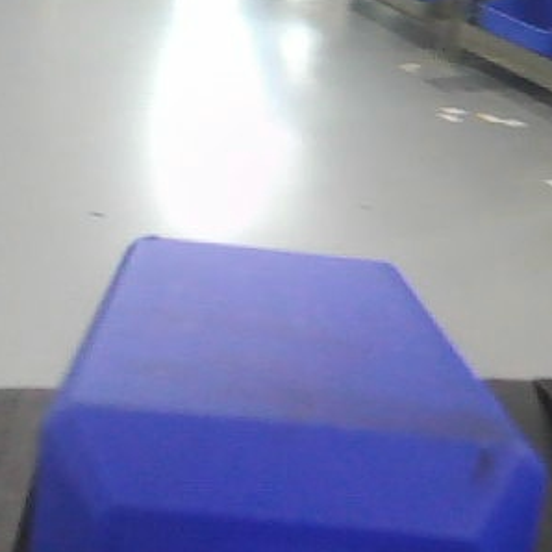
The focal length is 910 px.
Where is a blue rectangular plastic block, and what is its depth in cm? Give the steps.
Pixel: (276, 456)
Edges: (39, 454), (534, 454)
Size in the image = 534 - 39 = 495 px
True size ≈ 4.1 cm
Distance = focal length × true size / size in the image = 910 × 4.1 / 495 = 7.5 cm
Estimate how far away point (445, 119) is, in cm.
359.7
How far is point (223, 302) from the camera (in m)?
0.10
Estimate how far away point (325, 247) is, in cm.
255.2
